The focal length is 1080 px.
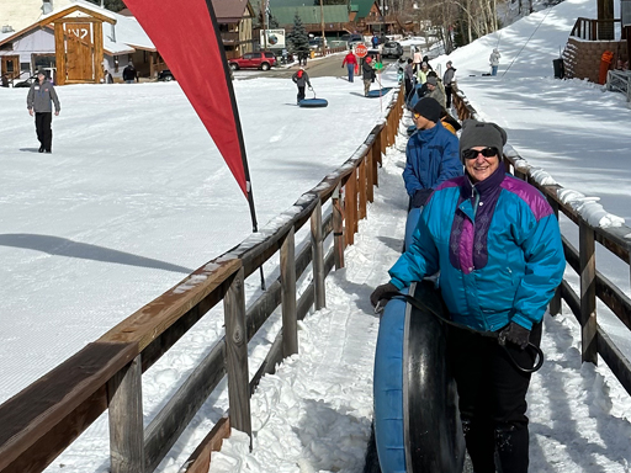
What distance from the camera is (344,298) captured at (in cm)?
930

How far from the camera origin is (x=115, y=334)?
3625 millimetres

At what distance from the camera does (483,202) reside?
4358 millimetres

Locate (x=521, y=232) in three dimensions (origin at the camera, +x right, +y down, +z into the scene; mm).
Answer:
(822, -17, 4300)

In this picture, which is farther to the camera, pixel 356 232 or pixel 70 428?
pixel 356 232

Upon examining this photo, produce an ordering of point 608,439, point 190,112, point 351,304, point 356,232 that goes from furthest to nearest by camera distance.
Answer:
point 190,112, point 356,232, point 351,304, point 608,439

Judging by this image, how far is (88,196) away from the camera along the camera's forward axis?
16.4m

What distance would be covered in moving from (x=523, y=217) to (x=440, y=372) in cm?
73

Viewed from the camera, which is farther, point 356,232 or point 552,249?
point 356,232

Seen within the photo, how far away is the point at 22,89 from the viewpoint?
47.4 meters

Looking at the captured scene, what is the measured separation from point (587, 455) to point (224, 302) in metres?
1.92

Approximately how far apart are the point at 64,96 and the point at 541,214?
38.4 m

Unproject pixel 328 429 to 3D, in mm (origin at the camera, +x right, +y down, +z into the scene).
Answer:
(69, 1028, 5747)

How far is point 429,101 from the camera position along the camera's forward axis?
336 inches

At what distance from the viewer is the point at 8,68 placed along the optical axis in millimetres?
60736

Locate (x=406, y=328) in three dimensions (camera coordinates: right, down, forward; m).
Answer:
(0.37, 0.38, 4.44)

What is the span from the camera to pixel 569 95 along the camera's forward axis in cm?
4047

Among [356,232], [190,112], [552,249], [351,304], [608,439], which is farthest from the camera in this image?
[190,112]

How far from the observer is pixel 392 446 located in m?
4.43

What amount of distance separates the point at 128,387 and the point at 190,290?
856mm

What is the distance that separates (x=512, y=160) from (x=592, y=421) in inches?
215

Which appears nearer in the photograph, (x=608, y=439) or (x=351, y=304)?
(x=608, y=439)

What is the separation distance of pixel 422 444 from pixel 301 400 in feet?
6.14
